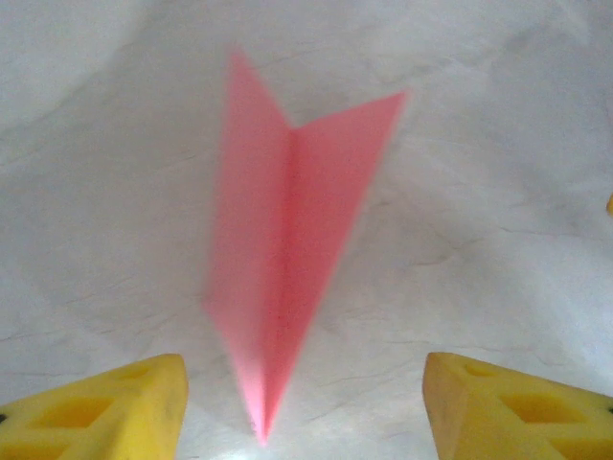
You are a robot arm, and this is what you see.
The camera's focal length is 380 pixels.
How much distance separates the camera from the paper plane seen at column 287, row 240? A rough figure will do. Don't use digits. -> Twenty-four centimetres.
lateral offset of the paper plane seen at column 287, row 240 from the gripper fingers? A rough figure will do. Don't use digits. -> One centimetre left.
